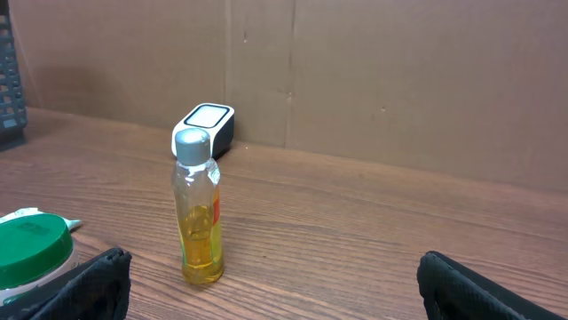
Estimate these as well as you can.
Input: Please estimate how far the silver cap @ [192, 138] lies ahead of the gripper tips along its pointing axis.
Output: Around 166 millimeters to go.
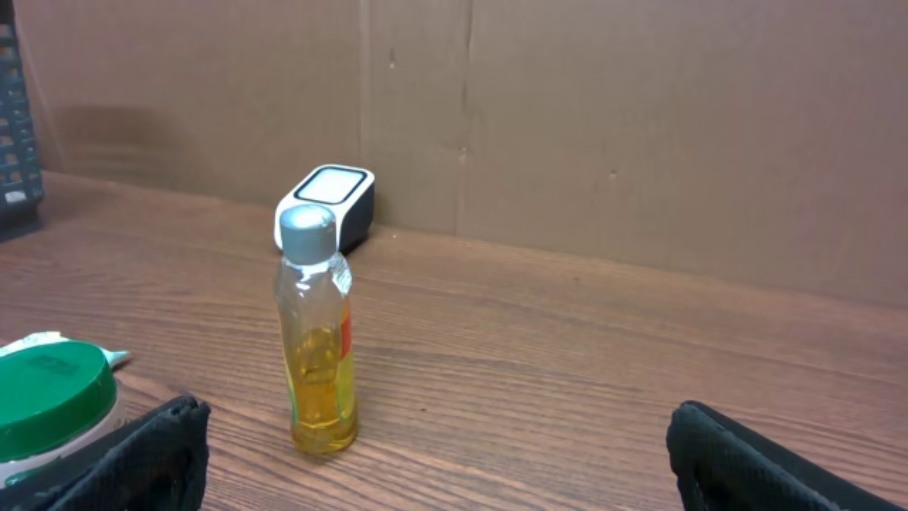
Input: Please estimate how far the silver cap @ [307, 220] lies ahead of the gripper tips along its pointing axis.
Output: Around 166 millimeters to go.
